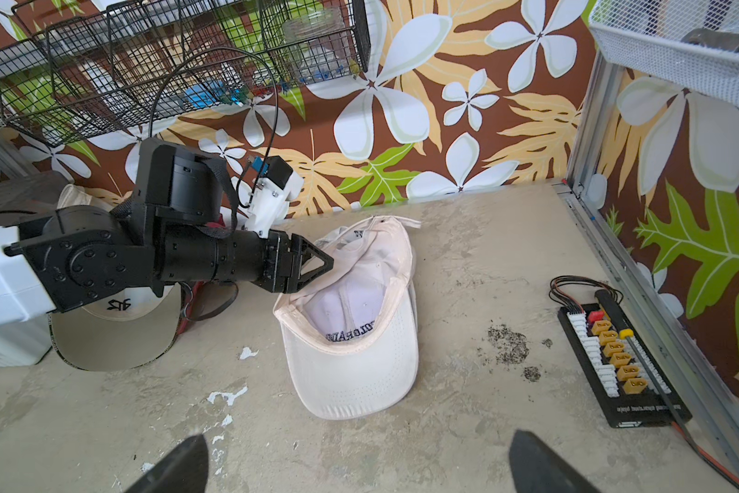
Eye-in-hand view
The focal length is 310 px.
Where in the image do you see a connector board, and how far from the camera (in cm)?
x=620, y=364, 34.3cm
